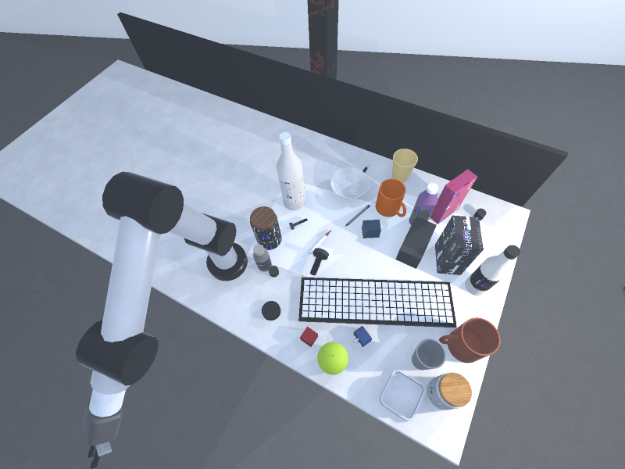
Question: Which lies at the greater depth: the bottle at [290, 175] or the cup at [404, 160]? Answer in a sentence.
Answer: When the bottle at [290, 175] and the cup at [404, 160] are compared by camera distance, the farther is the cup.

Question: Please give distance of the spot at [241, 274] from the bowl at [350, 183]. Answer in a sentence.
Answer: Going straight from the spot at [241, 274] to the bowl at [350, 183] covers 48.8cm.

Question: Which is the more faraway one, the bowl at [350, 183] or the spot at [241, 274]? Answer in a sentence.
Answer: Depth comparison of the bowl at [350, 183] and the spot at [241, 274]: the farther is the bowl at [350, 183].

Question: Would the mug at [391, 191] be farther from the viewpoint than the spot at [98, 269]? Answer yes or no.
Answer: no

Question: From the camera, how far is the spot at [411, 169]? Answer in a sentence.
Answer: Looking through the camera, the spot at [411, 169] is about 111.7cm away.

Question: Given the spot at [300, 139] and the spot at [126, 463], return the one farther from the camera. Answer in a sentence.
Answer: Between the spot at [126, 463] and the spot at [300, 139], the one that lies farther from the camera is the spot at [126, 463].

